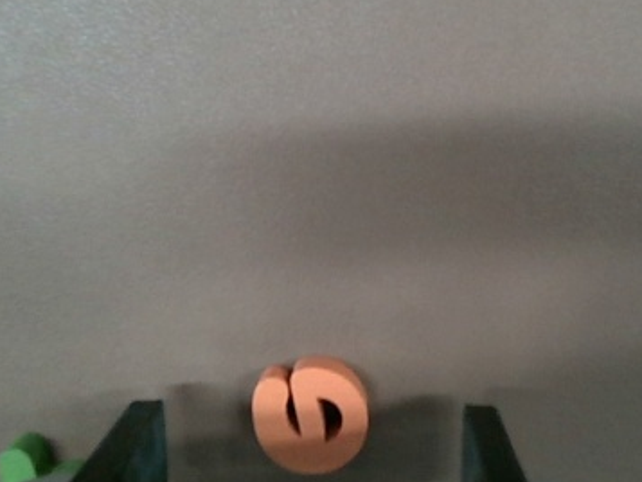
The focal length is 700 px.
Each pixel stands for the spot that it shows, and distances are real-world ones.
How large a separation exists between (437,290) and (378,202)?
2.4 cm

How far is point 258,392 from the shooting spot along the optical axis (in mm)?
160

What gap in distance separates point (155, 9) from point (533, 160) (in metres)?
0.09

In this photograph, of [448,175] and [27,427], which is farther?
[27,427]

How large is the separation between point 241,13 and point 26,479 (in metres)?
0.12

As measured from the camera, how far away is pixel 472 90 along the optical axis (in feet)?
0.49

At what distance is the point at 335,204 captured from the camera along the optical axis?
6.15 inches

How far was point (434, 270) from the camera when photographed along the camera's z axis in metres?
0.16

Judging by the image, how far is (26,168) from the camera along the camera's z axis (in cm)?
16.0

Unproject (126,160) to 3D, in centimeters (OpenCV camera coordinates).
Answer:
(-4.3, -1.8, 15.8)

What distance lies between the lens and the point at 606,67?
14.5 cm

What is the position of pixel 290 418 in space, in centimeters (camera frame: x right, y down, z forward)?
(-0.7, 4.0, 16.4)

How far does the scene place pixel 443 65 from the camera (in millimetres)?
148

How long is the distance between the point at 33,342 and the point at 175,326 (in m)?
0.03

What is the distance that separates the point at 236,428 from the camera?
0.17m

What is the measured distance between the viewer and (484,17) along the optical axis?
0.475ft

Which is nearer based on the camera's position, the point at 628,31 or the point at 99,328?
the point at 628,31

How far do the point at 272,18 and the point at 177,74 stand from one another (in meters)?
0.02

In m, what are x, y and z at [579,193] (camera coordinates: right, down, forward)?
(0.058, -0.011, 0.151)

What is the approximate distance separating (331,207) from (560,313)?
5.7 centimetres
